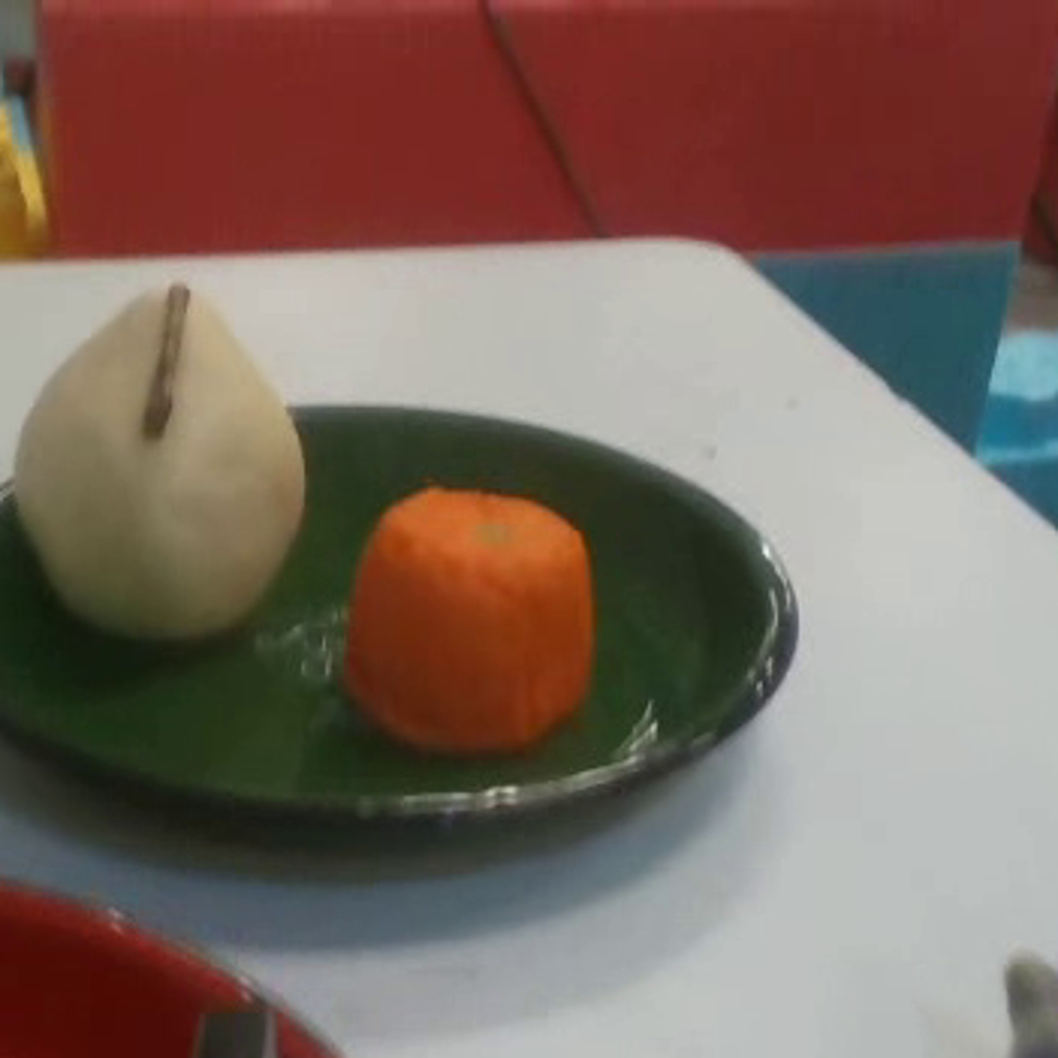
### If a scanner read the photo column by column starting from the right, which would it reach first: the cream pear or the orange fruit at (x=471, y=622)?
The orange fruit.

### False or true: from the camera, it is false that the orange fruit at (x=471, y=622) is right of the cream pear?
False.

